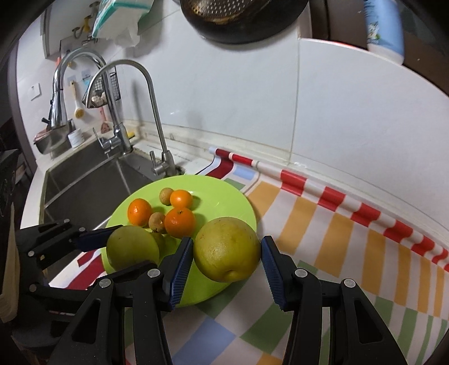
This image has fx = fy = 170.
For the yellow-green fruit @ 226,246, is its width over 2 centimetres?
yep
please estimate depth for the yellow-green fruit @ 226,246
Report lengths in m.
The distance between the lens and the yellow-green fruit @ 226,246 is 0.103 metres.
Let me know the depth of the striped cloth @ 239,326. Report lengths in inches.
In camera coordinates, the striped cloth @ 239,326 has a depth of 5.3 inches.
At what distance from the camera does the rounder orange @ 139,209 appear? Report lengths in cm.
The distance between the lens and the rounder orange @ 139,209 is 21.5 centimetres.
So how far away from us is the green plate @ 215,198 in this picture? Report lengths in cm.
The camera sees the green plate @ 215,198 at a depth of 26.5 centimetres.
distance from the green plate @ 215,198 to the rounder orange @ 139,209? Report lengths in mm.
The distance from the green plate @ 215,198 to the rounder orange @ 139,209 is 115 millimetres.
